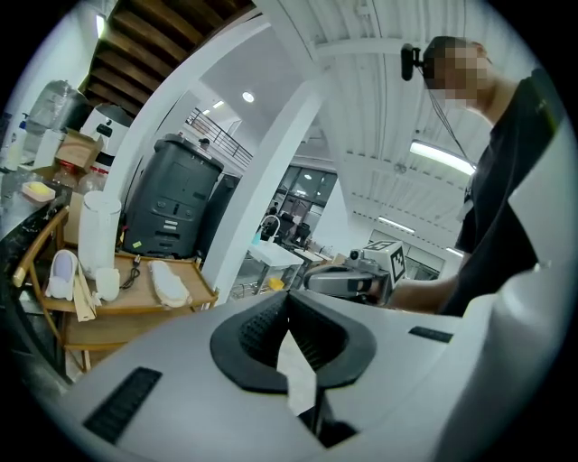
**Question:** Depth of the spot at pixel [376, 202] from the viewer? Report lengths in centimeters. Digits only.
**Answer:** 370.0

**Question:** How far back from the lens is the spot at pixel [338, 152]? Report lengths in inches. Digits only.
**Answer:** 91.8

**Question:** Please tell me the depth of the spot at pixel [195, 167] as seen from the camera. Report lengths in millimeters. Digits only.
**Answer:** 863

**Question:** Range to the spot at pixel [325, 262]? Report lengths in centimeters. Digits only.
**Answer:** 308.7

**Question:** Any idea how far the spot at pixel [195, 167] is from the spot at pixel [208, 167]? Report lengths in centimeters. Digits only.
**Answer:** 11.0

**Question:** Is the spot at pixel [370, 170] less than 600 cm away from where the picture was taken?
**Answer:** yes

